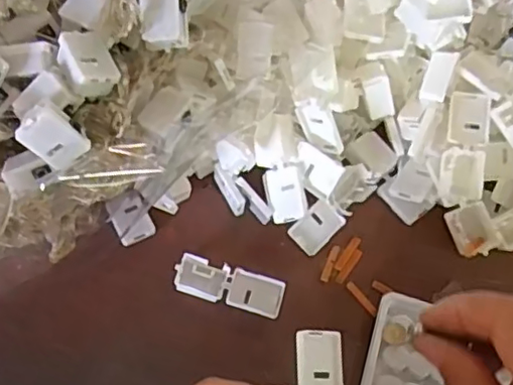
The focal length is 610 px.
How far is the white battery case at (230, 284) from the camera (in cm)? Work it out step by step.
Endpoints: (174, 269), (282, 301)
True span: about 5.8 cm
Span in the image = sqrt((282 - 174)^2 + (301 - 269)^2) = 113 px
Distance = focal length * true span / span in the image = 610 * 5.8 / 113 = 31.3 cm
